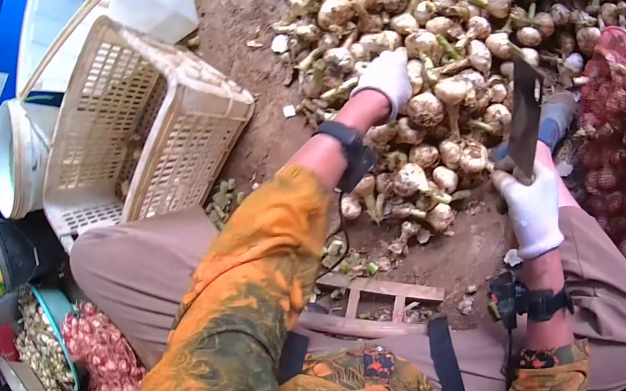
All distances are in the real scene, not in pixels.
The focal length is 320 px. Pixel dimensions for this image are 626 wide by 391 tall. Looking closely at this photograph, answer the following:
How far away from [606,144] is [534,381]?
18.73 inches

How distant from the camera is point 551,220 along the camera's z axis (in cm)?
26.5

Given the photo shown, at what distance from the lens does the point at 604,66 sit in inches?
14.35

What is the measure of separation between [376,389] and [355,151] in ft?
0.905

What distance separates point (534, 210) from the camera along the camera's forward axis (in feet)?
0.880

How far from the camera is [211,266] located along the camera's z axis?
0.264m

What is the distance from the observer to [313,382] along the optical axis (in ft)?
0.867

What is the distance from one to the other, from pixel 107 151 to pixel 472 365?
3.313ft

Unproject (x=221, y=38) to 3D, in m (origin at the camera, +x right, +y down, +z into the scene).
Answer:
(-0.251, -0.400, 0.736)

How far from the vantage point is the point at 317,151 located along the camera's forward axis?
36.7 cm

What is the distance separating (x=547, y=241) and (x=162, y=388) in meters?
0.362

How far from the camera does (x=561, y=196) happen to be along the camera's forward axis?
42.0 cm

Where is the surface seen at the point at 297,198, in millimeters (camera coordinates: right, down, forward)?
(-16, 3, 328)

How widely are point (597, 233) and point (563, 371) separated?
0.812 feet

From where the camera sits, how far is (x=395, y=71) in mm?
416

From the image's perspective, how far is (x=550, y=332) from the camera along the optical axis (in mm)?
260

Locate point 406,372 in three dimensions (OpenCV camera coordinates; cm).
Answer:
(11.4, 23.4, 35.8)
